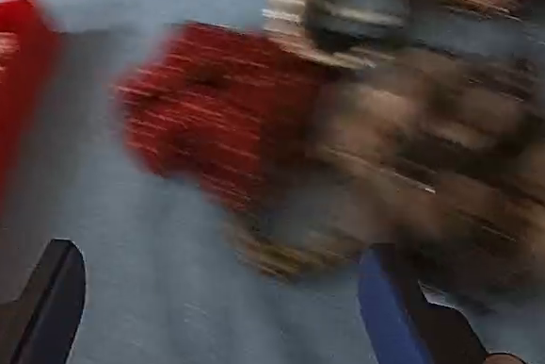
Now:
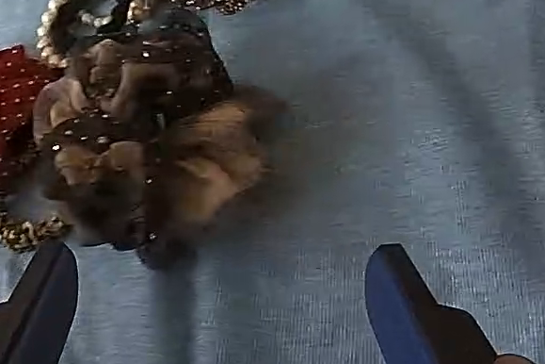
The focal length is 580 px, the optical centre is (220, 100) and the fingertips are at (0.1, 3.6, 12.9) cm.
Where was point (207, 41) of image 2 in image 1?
[533, 71]
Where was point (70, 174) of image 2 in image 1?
[406, 206]
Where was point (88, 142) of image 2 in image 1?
[422, 172]
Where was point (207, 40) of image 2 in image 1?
[533, 70]
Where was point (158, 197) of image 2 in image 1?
[492, 240]
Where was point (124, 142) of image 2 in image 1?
[463, 177]
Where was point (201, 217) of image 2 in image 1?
[535, 267]
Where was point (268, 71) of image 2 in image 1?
out of view
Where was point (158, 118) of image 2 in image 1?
[504, 156]
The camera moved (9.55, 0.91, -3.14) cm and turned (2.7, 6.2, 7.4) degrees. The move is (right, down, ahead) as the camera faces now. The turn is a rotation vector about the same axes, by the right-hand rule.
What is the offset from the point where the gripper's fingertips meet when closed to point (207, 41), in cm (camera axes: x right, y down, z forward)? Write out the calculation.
In image 1: (533, 71)
Lens distortion: too large to triangulate
Estimated depth ≈ 21.8 cm
Right of the camera = (x - centre x) * depth / focal length = (207 - 220) * 21.8 / 580 = -0.5 cm
Down from the camera = (y - centre y) * depth / focal length = (41 - 100) * 21.8 / 580 = -2.2 cm
From the fingertips = (right, down, depth) - fingertips = (-0.5, -2.2, 21.8) - (0.1, 3.6, 12.9) = (-0.6, -5.8, 8.9) cm
Would the fingertips close on that exact spot? no
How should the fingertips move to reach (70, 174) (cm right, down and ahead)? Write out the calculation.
In image 1: (406, 206)
Lens distortion: small
Without the rotation = (406, 206) rotated by (-2.7, -6.2, -7.4) degrees = (354, 210)
Disparity in x = 354 - 70 = 284 px
Pixels from centre = 354 - 220 = 134 px
Depth = (focal length * move right - pixels from centre * move ahead) / disparity = (580 * 9.55 - 134 * (-3.14)) / 284 = (5539 - (-420.76)) / 284 = 5959.76 / 284 = 21.0 cm
Right of the camera ≈ -5.6 cm
Down from the camera ≈ 2.8 cm
From the fingertips = (right, down, depth) - fingertips = (-5.6, 2.8, 21.0) - (0.1, 3.6, 12.9) = (-5.7, -0.8, 8.1) cm
Would the fingertips close on that exact spot? no
